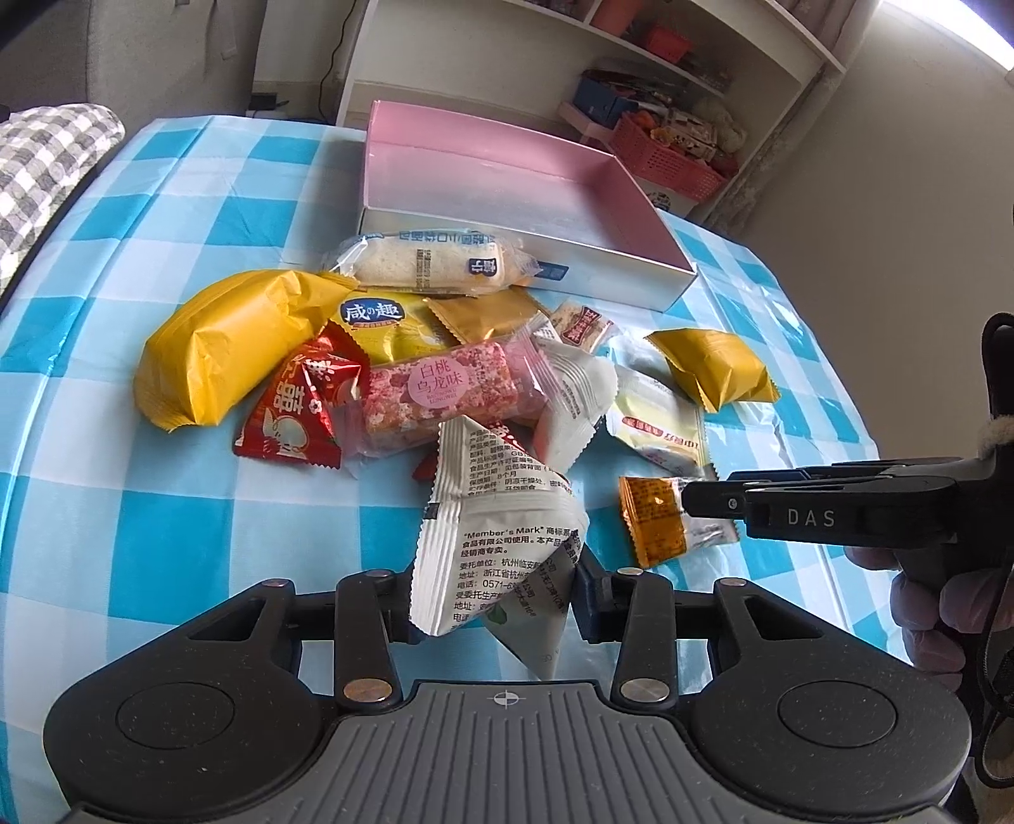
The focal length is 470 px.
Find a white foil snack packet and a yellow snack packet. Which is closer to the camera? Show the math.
White foil snack packet: pixel (564, 427), depth ≈ 22.4 cm
Yellow snack packet: pixel (223, 341), depth ≈ 16.3 cm
Comparison: 16.3 < 22.4
Closer to the camera: yellow snack packet
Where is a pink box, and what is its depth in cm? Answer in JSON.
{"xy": [568, 201], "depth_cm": 40.9}
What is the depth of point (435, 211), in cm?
32.6
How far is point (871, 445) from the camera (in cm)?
42.2
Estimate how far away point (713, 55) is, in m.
0.913
